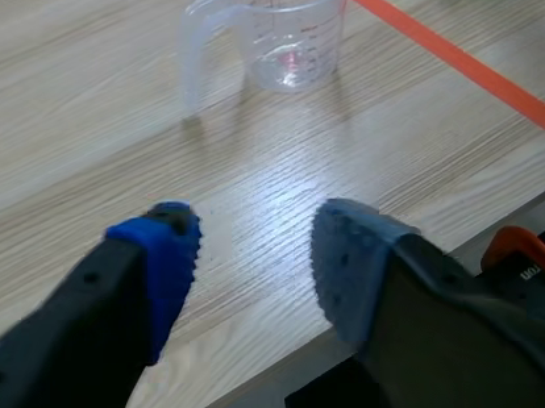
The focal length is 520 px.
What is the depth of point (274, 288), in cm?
31.0
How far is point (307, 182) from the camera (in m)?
0.354
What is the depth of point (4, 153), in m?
0.413
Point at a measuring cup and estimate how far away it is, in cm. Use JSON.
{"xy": [282, 9], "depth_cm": 33.0}
